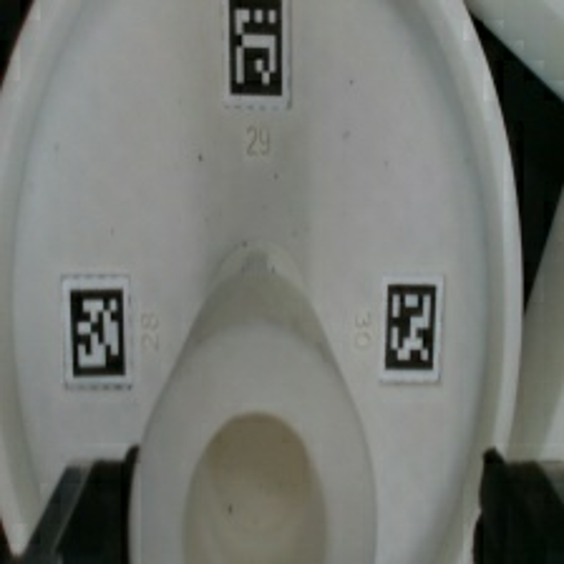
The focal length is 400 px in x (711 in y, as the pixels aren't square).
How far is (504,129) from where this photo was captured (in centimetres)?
14.8

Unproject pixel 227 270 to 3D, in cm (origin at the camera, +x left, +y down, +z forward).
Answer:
(2.2, -0.1, 15.1)

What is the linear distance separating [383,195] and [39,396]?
0.14 meters

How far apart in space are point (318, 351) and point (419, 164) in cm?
10.7

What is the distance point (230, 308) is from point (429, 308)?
0.364ft

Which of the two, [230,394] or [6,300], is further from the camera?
[6,300]

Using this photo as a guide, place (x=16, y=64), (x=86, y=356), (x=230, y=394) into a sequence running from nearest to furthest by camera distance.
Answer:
(x=230, y=394), (x=16, y=64), (x=86, y=356)

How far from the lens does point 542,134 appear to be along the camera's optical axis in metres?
0.16

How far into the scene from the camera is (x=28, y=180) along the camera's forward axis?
0.491ft

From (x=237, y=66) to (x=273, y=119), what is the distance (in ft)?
0.06

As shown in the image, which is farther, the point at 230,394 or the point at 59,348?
the point at 59,348

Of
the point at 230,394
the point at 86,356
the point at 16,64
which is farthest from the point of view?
the point at 86,356

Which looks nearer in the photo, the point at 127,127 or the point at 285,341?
the point at 285,341

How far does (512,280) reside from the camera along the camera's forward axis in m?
0.15

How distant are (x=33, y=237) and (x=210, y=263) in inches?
2.61

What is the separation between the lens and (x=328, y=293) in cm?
16.1

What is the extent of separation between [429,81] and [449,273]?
0.04 m

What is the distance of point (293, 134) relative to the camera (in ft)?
0.51

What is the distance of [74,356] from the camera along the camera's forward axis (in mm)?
157

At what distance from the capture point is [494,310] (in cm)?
15.9

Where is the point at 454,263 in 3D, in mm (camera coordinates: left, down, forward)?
(-69, -3, 163)

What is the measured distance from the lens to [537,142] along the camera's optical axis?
16.4cm

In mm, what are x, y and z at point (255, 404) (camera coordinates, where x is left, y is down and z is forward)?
(5, 12, 68)
